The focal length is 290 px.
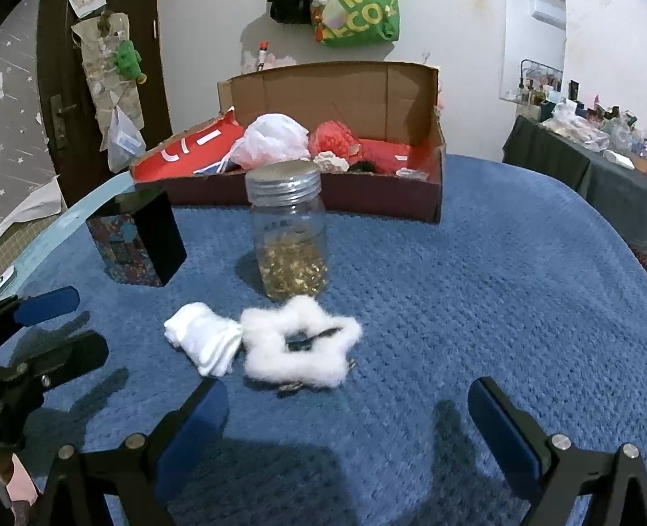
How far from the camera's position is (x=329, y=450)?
103mm

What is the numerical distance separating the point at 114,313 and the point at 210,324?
0.360ft

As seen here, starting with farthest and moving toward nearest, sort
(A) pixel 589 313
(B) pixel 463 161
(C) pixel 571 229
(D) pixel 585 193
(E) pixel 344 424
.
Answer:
(D) pixel 585 193 → (B) pixel 463 161 → (C) pixel 571 229 → (A) pixel 589 313 → (E) pixel 344 424

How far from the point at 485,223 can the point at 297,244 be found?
0.185m

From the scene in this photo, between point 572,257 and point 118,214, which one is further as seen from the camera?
point 572,257

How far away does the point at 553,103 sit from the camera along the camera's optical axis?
740mm

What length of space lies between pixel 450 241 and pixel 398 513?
0.195 meters

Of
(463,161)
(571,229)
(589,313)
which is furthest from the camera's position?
(463,161)

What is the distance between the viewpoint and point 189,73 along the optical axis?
4.117 feet

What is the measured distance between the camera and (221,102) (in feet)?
1.462

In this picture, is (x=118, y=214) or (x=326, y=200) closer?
(x=118, y=214)

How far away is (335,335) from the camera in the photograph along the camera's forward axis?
144mm

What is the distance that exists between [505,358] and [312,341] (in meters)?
0.106

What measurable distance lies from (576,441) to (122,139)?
1.590 meters

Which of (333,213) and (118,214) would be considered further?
(333,213)

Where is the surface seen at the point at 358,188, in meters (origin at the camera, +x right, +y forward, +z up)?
(0.028, 0.234, 0.062)

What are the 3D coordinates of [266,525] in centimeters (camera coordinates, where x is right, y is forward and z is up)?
(-2.5, 7.7, -9.9)

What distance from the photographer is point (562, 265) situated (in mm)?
186

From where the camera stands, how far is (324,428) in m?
0.112

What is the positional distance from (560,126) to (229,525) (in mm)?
1161

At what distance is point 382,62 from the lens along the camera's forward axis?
1.198ft

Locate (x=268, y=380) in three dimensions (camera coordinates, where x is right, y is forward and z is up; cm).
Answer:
(-2.6, 12.3, -5.2)

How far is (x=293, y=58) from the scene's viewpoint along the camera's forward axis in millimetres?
1115
